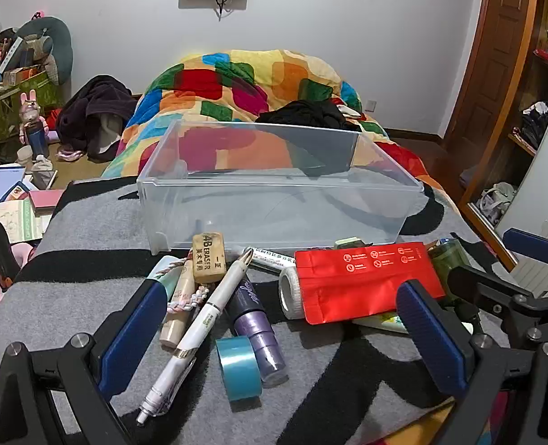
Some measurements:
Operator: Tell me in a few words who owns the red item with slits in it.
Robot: Can't tell from the photo
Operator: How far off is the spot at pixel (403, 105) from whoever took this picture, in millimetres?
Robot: About 1997 millimeters.
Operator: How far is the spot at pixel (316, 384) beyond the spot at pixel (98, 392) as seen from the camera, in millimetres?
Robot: I'd say 109 millimeters.
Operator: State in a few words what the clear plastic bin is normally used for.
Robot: Storing or carrying things
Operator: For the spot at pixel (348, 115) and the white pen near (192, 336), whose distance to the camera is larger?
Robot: The farther one is the spot at pixel (348, 115).
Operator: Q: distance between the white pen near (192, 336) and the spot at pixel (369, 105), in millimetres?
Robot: ~2213 millimeters
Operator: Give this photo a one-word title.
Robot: Clutter
